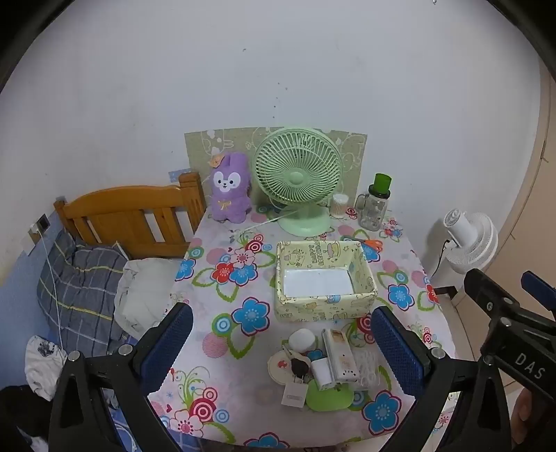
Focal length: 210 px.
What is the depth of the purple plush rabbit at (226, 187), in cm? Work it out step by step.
Real size: about 11.3 cm
Edges: (212, 188), (248, 187)
Size in pixels = sqrt((248 - 212)^2 + (188 - 187)^2) = 36 px
Distance = focal length * real size / size in pixels = 210 * 11.3 / 36 = 65.9 cm
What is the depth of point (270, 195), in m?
0.55
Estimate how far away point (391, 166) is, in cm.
65.5
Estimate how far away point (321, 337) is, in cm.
40.8
